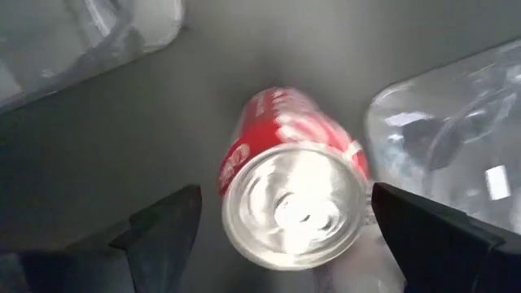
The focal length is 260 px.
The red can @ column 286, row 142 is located 2.7 cm from the end effector's fingertips.
